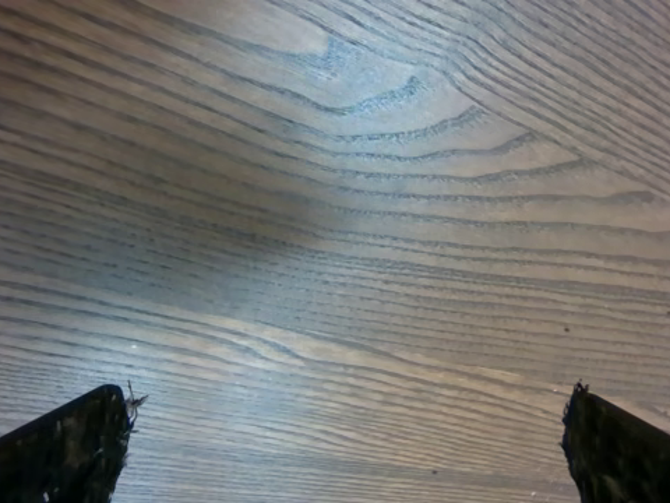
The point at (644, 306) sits 10.1 inches from the camera.
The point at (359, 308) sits 8.4 inches from the camera.
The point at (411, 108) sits 7.2 inches from the camera.
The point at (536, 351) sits 9.9 inches from the camera.
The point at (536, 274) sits 9.1 inches from the camera.
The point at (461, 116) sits 7.5 inches from the camera.
